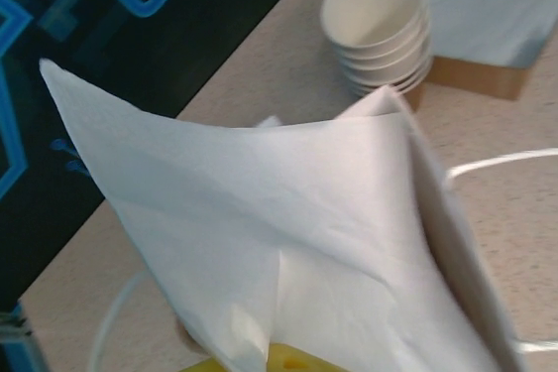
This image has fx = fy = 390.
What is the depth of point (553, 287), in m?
0.370
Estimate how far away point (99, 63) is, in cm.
50.7
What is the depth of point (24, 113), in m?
0.487
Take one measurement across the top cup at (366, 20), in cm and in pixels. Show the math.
Physical size: about 8.3 cm
Endpoints: (321, 20), (418, 20)
Size in pixels = 418 - 321 = 97 px
